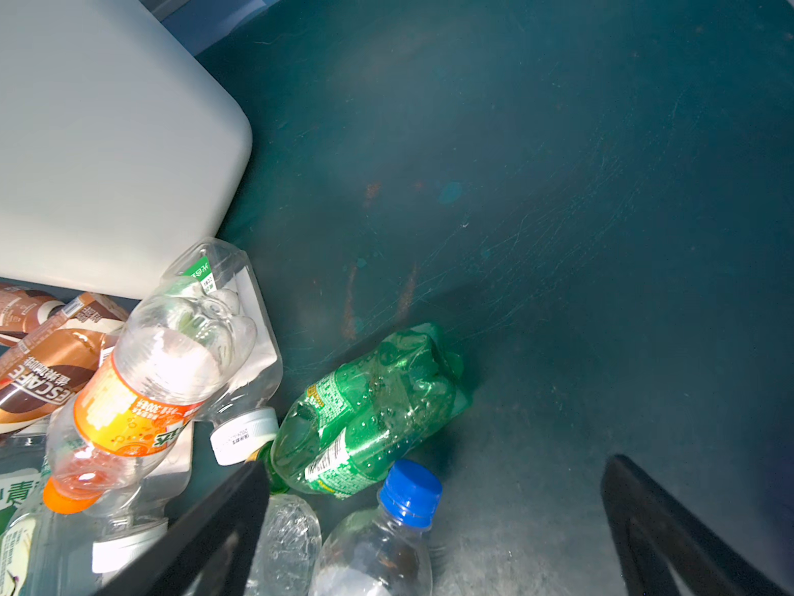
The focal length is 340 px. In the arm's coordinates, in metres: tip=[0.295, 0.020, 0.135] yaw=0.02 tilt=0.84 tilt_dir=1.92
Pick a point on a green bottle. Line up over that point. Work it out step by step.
Green bottle: at (388, 399)
Going straight down, the gripper lands at: (491, 436)
Gap right in the picture: about -0.047 m
Gap up in the picture: about 0.020 m
Picture right, in the arm's axes = (cos(yaw), sin(yaw)) = (cos(0.02), sin(0.02)) = (1.000, 0.020)
Picture up, in the arm's axes = (-sin(yaw), cos(yaw)) = (-0.020, 1.000)
Move = gap right * picture right + gap up * picture up = -0.047 * (1.000, 0.020) + 0.020 * (-0.020, 1.000) = (-0.047, 0.019) m
Goal = tip + move = (0.295, 0.020) + (-0.047, 0.019) = (0.248, 0.039) m
Length of the move = sqrt((-0.047)^2 + 0.019^2) = 0.051 m
Already lined up (within 0.02 m)? 0.051 >= 0.02, so no
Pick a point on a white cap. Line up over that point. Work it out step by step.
White cap: at (242, 435)
Going straight down, the gripper lands at: (491, 436)
Gap right in the picture: about -0.154 m
Gap up in the picture: about -0.001 m
Picture right, in the arm's axes = (cos(yaw), sin(yaw)) = (cos(0.02), sin(0.02)) = (1.000, 0.020)
Picture up, in the arm's axes = (-sin(yaw), cos(yaw)) = (-0.020, 1.000)
Move = gap right * picture right + gap up * picture up = -0.154 * (1.000, 0.020) + (-0.001) * (-0.020, 1.000) = (-0.154, -0.004) m
Goal = tip + move = (0.295, 0.020) + (-0.154, -0.004) = (0.141, 0.016) m
Length of the move = sqrt((-0.154)^2 + (-0.004)^2) = 0.154 m
Already lined up (within 0.02 m)? 0.154 >= 0.02, so no
